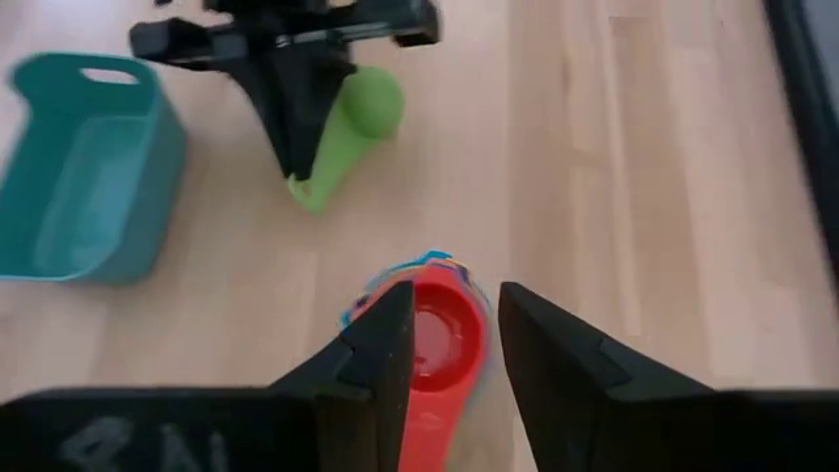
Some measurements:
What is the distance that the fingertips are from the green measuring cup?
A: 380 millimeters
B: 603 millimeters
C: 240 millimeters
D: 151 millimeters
C
